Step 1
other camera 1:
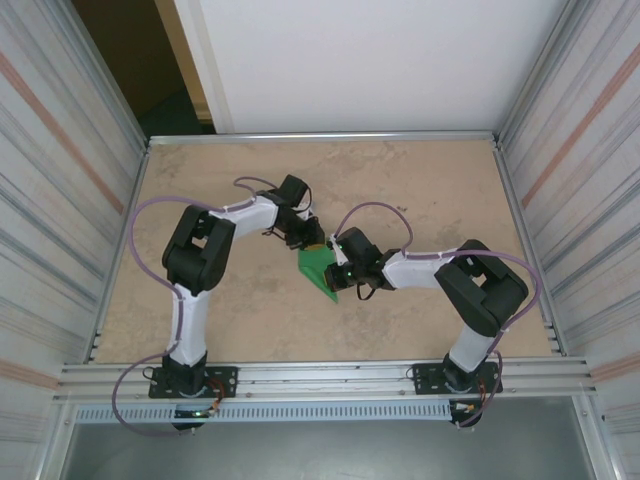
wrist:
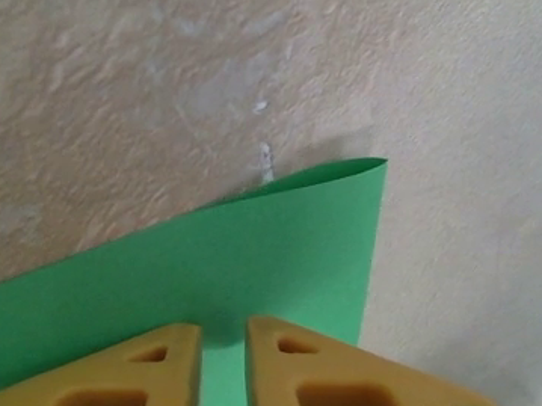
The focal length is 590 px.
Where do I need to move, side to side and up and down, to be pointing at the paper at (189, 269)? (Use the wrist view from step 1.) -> 0.4 centimeters to the left, then 1.7 centimeters up.
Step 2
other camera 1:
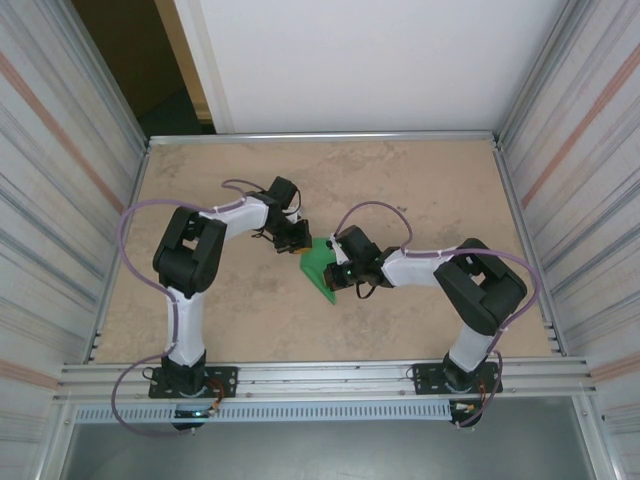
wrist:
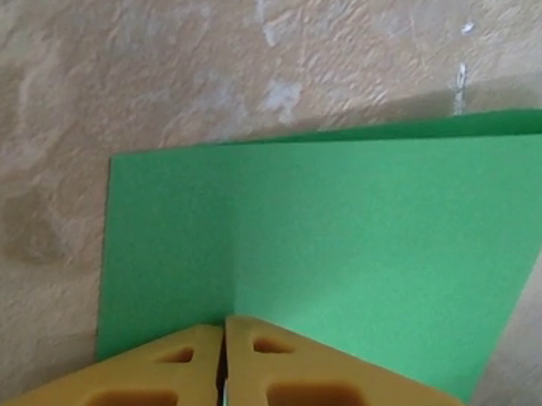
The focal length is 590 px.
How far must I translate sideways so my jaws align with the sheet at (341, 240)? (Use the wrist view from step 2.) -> 2.0 centimeters to the right.
